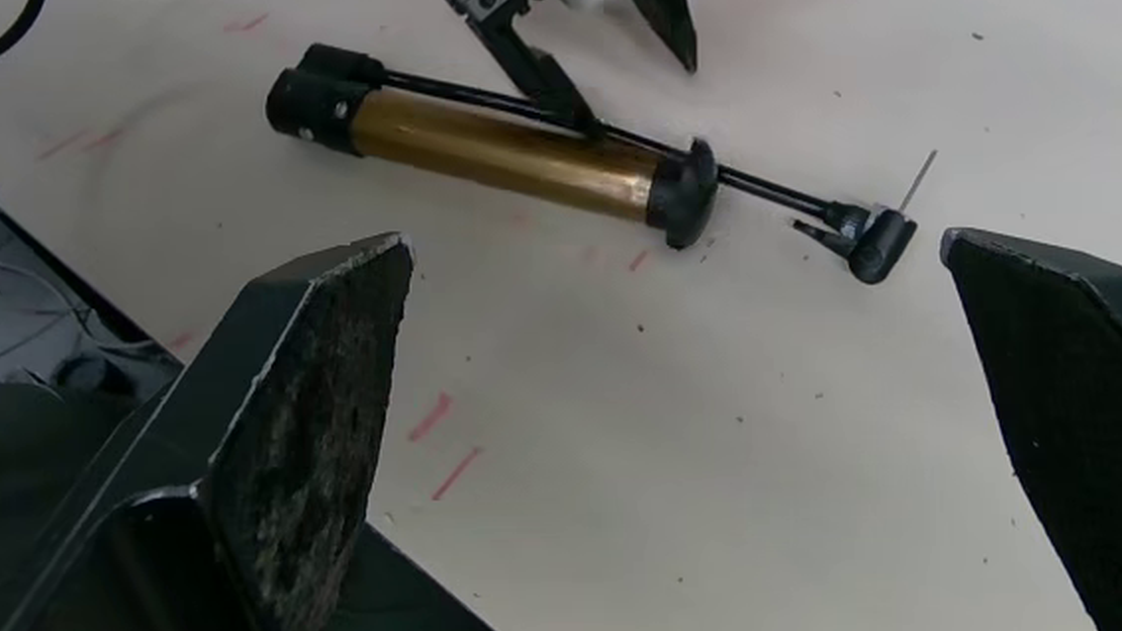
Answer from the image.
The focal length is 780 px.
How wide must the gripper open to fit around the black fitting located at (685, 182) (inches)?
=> 0.9 in
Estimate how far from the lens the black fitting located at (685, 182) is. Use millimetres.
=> 289 mm
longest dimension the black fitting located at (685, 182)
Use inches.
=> 1.6 in
